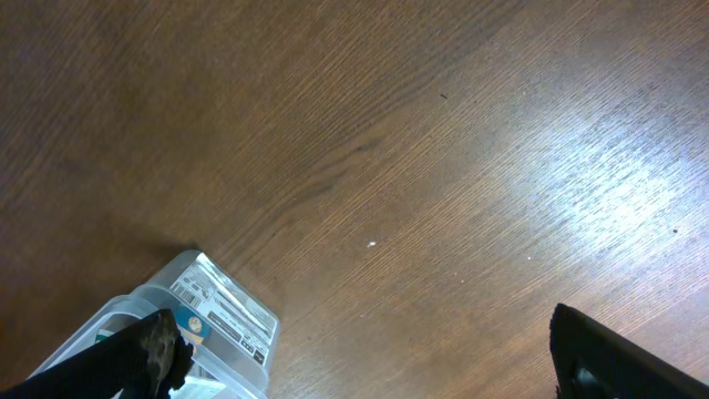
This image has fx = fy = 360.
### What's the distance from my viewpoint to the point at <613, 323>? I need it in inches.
12.7 inches

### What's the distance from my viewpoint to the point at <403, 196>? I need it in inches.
11.5 inches

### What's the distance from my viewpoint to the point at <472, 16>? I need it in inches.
9.8 inches

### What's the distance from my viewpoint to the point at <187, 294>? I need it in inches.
10.1 inches

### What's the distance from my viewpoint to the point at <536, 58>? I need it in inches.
10.1 inches

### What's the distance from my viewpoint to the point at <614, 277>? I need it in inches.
12.1 inches

